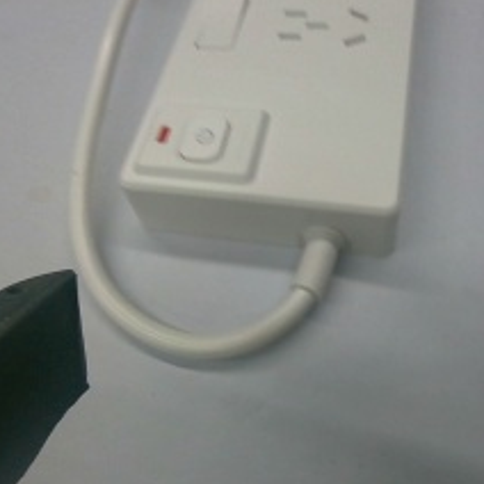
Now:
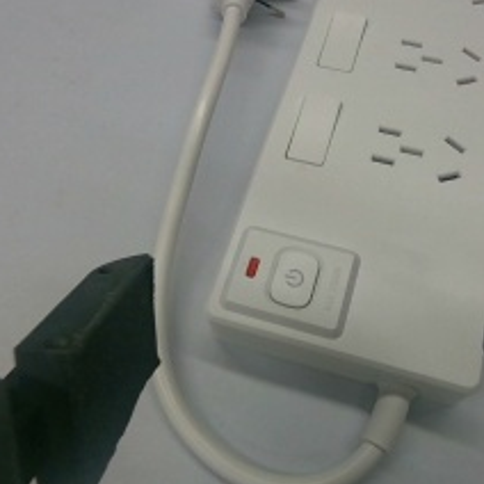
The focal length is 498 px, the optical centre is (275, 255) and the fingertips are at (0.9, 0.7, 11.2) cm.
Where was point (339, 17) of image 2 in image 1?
out of view
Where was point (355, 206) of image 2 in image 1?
[263, 75]
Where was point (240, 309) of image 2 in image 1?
[152, 171]
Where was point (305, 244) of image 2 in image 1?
[214, 109]
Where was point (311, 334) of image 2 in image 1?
[224, 183]
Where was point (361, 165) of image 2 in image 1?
[269, 43]
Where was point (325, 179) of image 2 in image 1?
[234, 58]
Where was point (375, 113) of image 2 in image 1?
out of view
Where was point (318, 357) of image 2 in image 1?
[235, 208]
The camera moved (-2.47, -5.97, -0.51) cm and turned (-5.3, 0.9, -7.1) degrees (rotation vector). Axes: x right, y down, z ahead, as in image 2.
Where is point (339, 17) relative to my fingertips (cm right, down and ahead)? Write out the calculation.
Match in image 1: out of view, so can't triangulate
Depth by eye ≈ 20.3 cm
Right of the camera = (x − centre x) × depth / focal length = (339 − 275) × 20.3 / 498 = 2.6 cm
Down from the camera = (y − centre y) × depth / focal length = (17 − 255) × 20.3 / 498 = -9.7 cm
From the fingertips = (right, down, depth) − fingertips = (2.6, -9.7, 20.3) − (0.9, 0.7, 11.2) = (1.7, -10.4, 9.1) cm
Between the fingers? no
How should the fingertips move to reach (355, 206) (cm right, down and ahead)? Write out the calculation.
Match in image 1: (263, 75)
Lens distortion: small
Without the rotation = (263, 75) rotated by (5.3, -0.9, 7.1) degrees = (281, 20)
Disparity in y = 20 − 206 = -186 px
Pixels from centre = 20 − 255 = -235 px
Depth = (focal length × move down − pixels from centre × move ahead) / disparity = (498 × (-5.97) − (-235) × (-0.51)) / (-186) = (-2973.06 − 119.85) / (-186) = -3092.91 / (-186) = 16.6 cm
Right of the camera = (x − centre x) × depth / focal length = (355 − 275) × 16.6 / 498 = 2.7 cm
Down from the camera = (y − centre y) × depth / focal length = (206 − 255) × 16.6 / 498 = -1.6 cm
From the fingertips = (right, down, depth) − fingertips = (2.7, -1.6, 16.6) − (0.9, 0.7, 11.2) = (1.8, -2.3, 5.4) cm
Between the fingers? no
